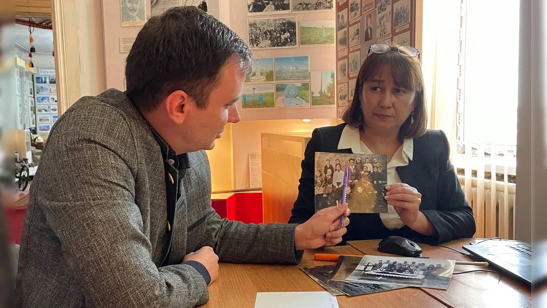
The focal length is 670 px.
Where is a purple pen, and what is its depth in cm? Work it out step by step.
Pixel: (344, 192)
Endpoints: (341, 228), (347, 167)
Apparent size = √((347 - 341)² + (228 - 167)²) = 61 px
Actual size ≈ 14.0 cm
Depth = focal length × actual size / apparent size = 670 × 14.0 / 61 = 153.8 cm
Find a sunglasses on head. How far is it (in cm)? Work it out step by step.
Pixel: (390, 48)
Endpoints: (369, 48), (419, 52)
Apparent size = √((419 - 369)² + (52 - 48)²) = 50 px
Actual size ≈ 13.0 cm
Depth = focal length × actual size / apparent size = 670 × 13.0 / 50 = 174.2 cm
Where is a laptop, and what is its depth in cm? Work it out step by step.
Pixel: (506, 258)
Endpoints: (464, 245), (531, 267)
Apparent size = √((531 - 464)² + (267 - 245)²) = 71 px
Actual size ≈ 14.4 cm
Depth = focal length × actual size / apparent size = 670 × 14.4 / 71 = 135.9 cm
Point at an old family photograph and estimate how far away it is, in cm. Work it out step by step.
Pixel: (395, 270)
Endpoints: (335, 268), (452, 273)
Apparent size = √((452 - 335)² + (273 - 268)²) = 117 px
Actual size ≈ 23.3 cm
Depth = focal length × actual size / apparent size = 670 × 23.3 / 117 = 133.4 cm
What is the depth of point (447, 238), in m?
1.548
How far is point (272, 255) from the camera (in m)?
1.397
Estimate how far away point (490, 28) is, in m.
2.140
